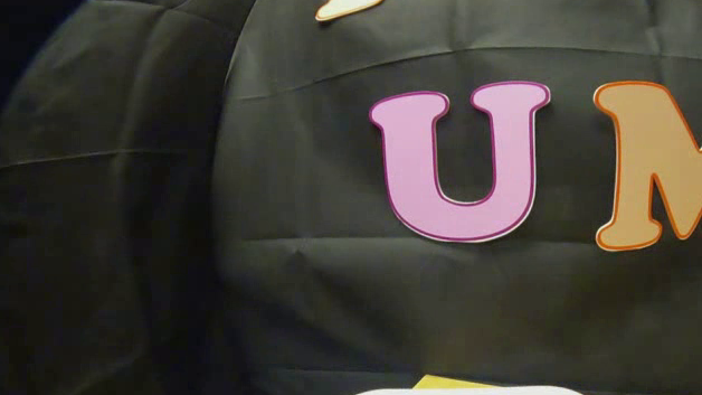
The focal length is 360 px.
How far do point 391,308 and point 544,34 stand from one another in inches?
26.20

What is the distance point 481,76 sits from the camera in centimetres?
55.8

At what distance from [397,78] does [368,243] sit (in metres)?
0.366

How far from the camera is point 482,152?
57.2 cm

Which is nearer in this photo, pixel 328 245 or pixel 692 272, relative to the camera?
pixel 692 272

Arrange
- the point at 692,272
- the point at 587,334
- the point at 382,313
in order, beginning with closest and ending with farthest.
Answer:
the point at 692,272 < the point at 587,334 < the point at 382,313

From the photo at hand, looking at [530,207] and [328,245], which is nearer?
[530,207]

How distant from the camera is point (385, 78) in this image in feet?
2.174

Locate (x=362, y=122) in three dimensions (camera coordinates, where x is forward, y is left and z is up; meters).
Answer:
(0.695, -0.014, 0.167)

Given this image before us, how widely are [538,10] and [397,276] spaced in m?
0.641

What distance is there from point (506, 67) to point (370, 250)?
18.15 inches

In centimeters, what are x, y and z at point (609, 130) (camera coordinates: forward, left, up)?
(43.9, -38.3, 14.3)

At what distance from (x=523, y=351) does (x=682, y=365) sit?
1.116ft

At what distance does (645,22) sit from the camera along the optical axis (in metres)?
0.399

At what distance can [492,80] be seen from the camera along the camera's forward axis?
547mm

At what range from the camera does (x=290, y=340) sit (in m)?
0.807

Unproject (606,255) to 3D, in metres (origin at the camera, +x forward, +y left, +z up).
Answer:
(0.457, -0.410, -0.096)

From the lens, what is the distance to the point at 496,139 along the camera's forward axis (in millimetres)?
549

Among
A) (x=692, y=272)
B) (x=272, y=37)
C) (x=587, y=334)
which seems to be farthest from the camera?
(x=272, y=37)

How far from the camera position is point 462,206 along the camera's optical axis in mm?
596

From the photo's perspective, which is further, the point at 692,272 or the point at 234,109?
the point at 234,109

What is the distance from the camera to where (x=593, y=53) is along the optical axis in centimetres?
45.2

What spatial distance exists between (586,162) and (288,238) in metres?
0.616
